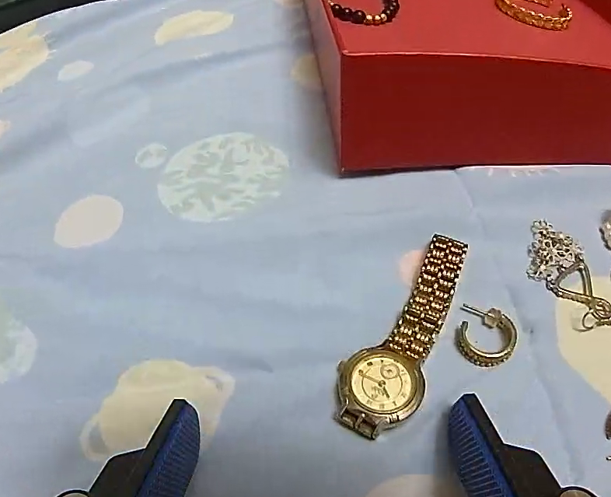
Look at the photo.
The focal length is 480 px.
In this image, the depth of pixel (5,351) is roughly 0.135 m.
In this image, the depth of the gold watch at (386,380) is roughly 0.121 m.
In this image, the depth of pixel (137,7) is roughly 0.310 m.
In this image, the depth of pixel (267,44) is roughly 0.252 m.
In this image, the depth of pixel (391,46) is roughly 0.245 m.
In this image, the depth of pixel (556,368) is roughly 0.124 m.
